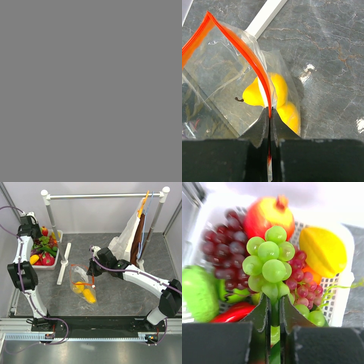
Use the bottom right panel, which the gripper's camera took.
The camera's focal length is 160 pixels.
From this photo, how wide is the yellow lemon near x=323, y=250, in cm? 6.3 cm
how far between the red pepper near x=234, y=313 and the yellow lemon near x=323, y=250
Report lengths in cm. 16.9 cm
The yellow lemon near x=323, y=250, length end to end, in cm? 9.0 cm
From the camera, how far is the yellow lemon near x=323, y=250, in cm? 24.1 cm
